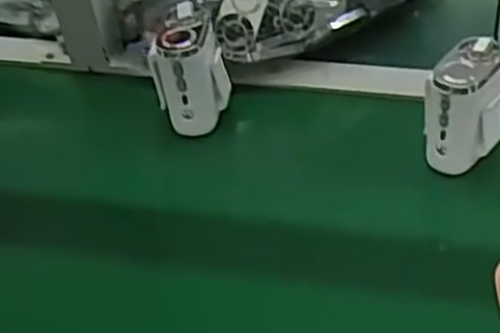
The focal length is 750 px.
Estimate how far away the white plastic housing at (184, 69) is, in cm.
60.5
